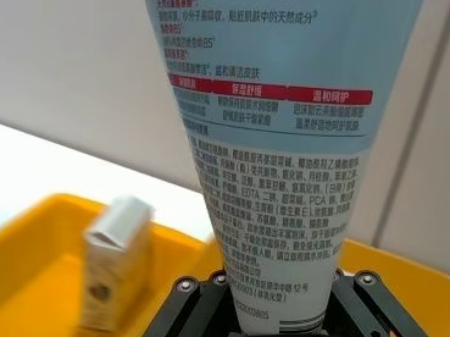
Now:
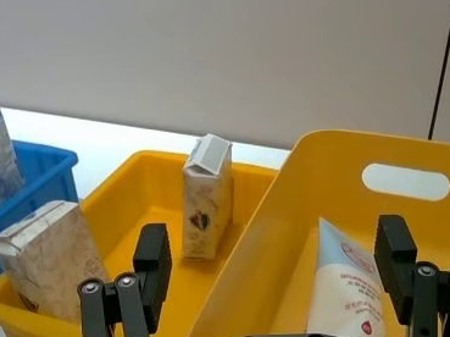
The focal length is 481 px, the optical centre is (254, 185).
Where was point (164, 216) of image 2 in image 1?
[75, 267]
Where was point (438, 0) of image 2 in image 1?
[407, 80]
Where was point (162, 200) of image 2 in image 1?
[77, 249]
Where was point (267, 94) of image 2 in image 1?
hidden
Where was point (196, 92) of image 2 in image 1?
[142, 129]
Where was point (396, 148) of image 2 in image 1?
hidden
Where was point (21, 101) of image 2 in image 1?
out of view
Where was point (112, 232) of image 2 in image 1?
[7, 283]
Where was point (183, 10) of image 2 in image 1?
[136, 41]
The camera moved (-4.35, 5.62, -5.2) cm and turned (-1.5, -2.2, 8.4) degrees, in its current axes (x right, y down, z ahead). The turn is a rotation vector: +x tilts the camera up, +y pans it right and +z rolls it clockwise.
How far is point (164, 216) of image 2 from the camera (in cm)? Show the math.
Same point in image 1: (75, 267)
Lens distortion: small
With the camera's turn undone = (75, 267) rotated by (1.5, 2.2, -8.4) degrees = (109, 277)
Disparity in y = 277 − 216 = 61 px
Pixels from centre = 277 − 185 = 92 px
Depth = (focal length × move down − pixels from centre × move ahead) / disparity = (481 × 5.62 − 92 × (-5.2)) / 61 = (2703.22 − (-478.4)) / 61 = 3181.62 / 61 = 52.2 cm
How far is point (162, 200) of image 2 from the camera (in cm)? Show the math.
Same point in image 1: (77, 249)
Lens distortion: small
With the camera's turn undone = (77, 249) rotated by (1.5, 2.2, -8.4) degrees = (108, 259)
Disparity in y = 259 − 200 = 59 px
Pixels from centre = 259 − 185 = 74 px
Depth = (focal length × move down − pixels from centre × move ahead) / disparity = (481 × 5.62 − 74 × (-5.2)) / 59 = (2703.22 − (-384.8)) / 59 = 3088.02 / 59 = 52.3 cm
